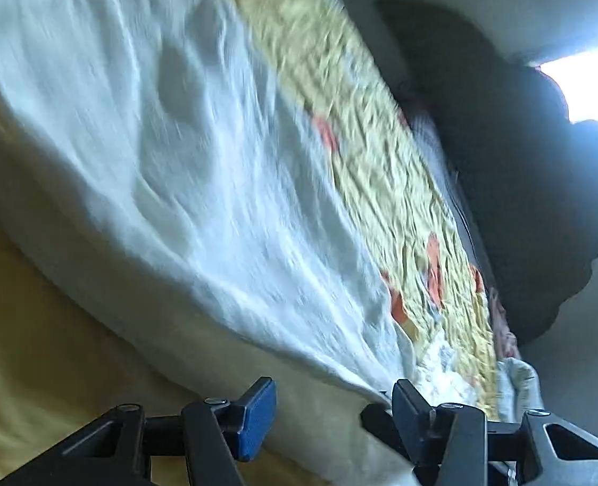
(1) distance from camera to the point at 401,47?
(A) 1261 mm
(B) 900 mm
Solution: (A)
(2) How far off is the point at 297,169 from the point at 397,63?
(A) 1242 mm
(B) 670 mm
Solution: (A)
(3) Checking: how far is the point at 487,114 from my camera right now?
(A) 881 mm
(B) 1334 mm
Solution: (B)
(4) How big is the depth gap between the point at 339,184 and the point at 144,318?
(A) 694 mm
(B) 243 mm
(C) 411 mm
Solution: (B)
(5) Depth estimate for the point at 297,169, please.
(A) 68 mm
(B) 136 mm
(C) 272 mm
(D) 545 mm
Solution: (C)
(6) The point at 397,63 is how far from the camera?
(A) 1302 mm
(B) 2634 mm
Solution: (A)
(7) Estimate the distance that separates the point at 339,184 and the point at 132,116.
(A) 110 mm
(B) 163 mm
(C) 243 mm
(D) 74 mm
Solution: (C)
